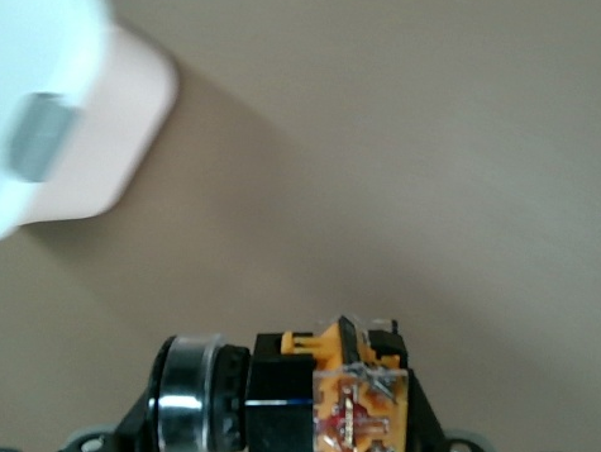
From the lens, the orange switch seen at 334,408 is about 4.8 inches away.
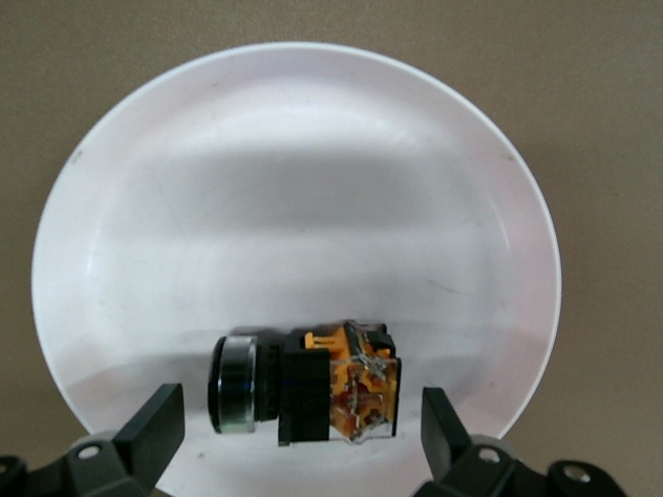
From the lens, the surface at 289,64 is about 4.9 inches away.
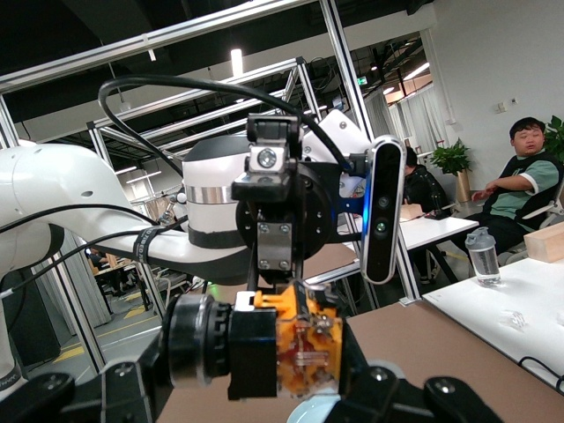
From the lens, the surface at 337,20 is about 46.2 inches away.
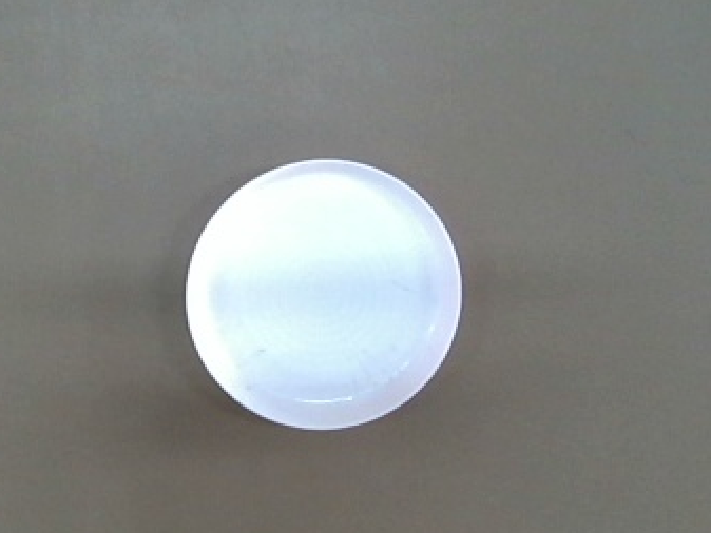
From the lens, the surface at 442,413 is about 23.3 inches away.
